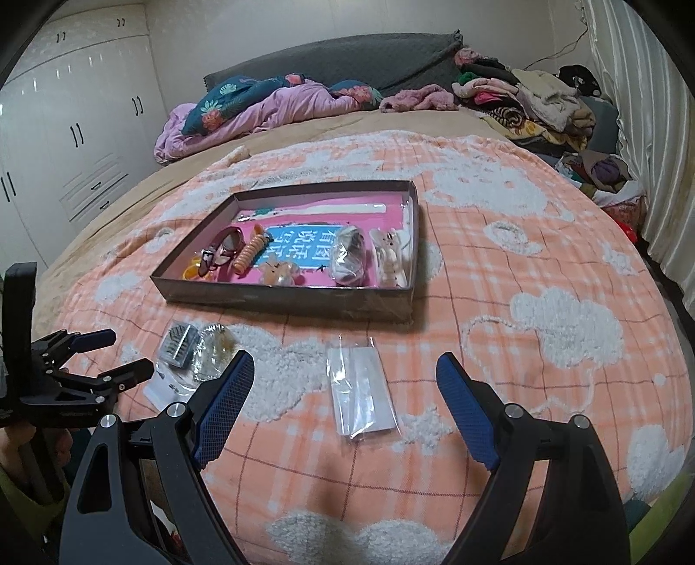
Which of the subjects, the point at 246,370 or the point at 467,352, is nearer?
the point at 246,370

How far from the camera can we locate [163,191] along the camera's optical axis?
2.552 feet

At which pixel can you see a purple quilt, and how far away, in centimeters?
[260, 108], 125.8 centimeters

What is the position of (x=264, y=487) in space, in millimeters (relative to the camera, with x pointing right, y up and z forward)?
(-57, -142, 142)

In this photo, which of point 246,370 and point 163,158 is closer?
point 246,370

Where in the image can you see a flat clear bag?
[360,393]

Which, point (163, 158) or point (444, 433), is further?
point (163, 158)

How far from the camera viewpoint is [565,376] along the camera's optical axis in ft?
0.515

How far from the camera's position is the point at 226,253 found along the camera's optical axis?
12.89 inches

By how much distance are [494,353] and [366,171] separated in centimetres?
43.0

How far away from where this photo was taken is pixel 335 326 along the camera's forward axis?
234mm

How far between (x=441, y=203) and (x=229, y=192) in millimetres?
439

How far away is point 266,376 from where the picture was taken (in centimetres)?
21.0

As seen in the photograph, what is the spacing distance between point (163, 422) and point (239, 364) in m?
0.043

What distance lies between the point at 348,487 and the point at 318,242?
0.263m

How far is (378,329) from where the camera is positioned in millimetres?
225

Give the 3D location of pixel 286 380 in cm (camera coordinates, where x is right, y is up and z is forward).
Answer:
(-4.7, -7.7, 20.5)

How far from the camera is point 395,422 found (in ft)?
0.529

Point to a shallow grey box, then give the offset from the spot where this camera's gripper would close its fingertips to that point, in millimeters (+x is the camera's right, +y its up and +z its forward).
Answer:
[282,300], offset (-56, 24, 103)

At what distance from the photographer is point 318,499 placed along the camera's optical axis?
0.437 feet

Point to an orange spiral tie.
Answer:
(249, 254)
